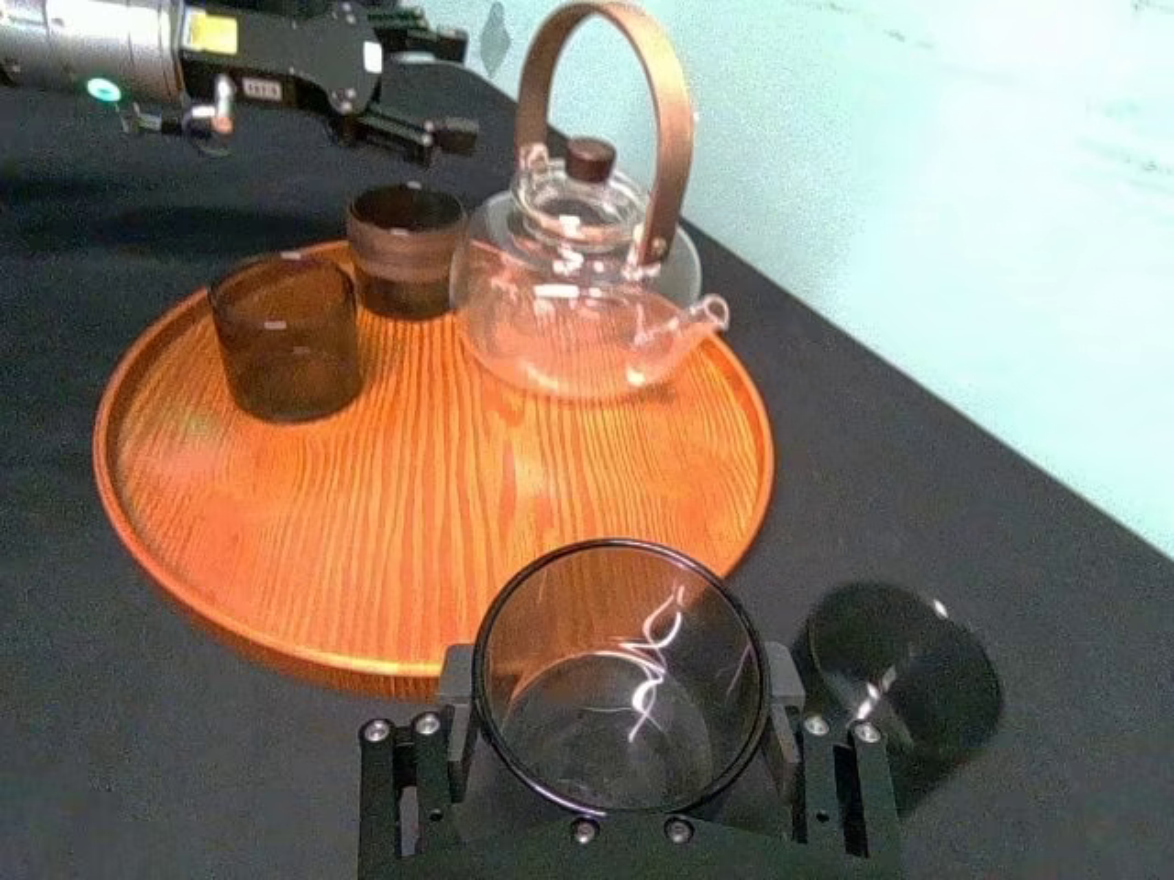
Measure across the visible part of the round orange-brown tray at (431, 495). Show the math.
True span: about 28.5 cm
Opposite edges: (94, 472), (757, 534)
Span in pixels = sqrt((757 - 94)^2 + (534 - 472)^2) = 666 px
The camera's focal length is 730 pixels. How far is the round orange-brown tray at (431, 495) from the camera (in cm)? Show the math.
Depth = focal length * true span / span in pixels = 730 * 28.5 / 666 = 31.2 cm
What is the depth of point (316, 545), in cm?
30.6
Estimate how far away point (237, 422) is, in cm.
35.3
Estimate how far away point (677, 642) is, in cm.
19.7
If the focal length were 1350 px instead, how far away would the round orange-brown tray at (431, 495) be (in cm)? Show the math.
Depth = focal length * true span / span in pixels = 1350 * 28.5 / 666 = 57.8 cm
